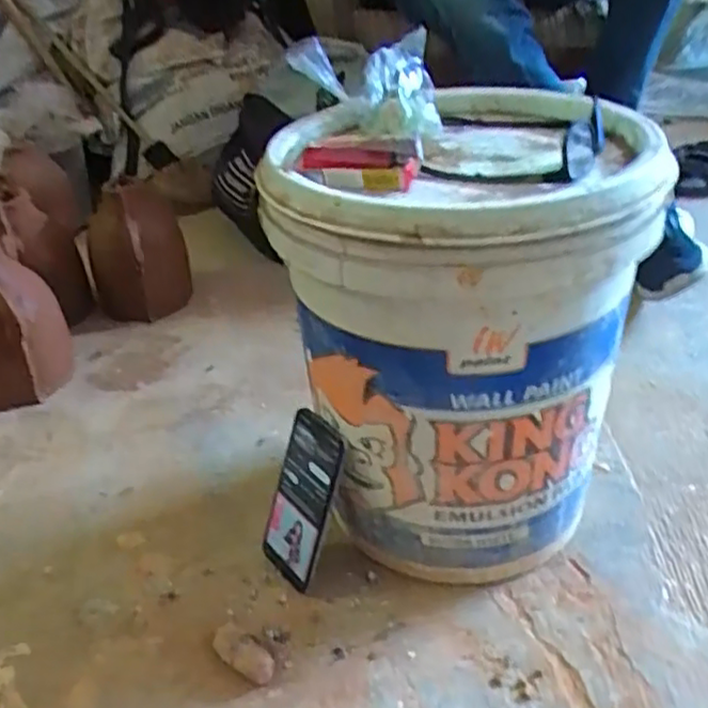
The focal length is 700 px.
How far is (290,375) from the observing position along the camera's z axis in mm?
972

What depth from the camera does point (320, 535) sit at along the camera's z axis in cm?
62.5

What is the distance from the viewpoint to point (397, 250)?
455mm

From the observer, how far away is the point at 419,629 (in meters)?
0.614

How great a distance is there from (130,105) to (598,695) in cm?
146.8

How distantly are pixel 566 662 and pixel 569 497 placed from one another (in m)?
0.139

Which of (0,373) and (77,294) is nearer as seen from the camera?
(0,373)

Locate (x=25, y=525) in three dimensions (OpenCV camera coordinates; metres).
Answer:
(-0.347, 0.182, 0.733)

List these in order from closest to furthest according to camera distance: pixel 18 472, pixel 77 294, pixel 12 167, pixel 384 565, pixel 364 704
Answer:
pixel 364 704
pixel 384 565
pixel 18 472
pixel 77 294
pixel 12 167

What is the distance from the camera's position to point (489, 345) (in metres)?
0.496

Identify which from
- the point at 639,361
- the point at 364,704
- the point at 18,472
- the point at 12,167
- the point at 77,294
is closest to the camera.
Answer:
the point at 364,704

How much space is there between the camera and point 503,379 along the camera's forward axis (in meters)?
0.514

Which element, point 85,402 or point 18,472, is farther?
point 85,402

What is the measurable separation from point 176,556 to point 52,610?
0.119 metres

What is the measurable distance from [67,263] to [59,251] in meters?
0.027

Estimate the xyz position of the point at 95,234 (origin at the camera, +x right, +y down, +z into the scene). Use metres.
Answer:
(-0.429, -0.198, 1.155)

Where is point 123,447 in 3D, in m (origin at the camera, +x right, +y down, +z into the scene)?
(-0.274, 0.112, 0.827)

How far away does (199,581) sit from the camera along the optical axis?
67.1 centimetres

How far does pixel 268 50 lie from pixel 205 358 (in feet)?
2.266

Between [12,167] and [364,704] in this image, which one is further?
[12,167]

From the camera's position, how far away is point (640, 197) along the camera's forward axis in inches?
18.25

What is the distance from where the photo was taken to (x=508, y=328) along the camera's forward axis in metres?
0.488

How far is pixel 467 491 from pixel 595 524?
0.610 feet
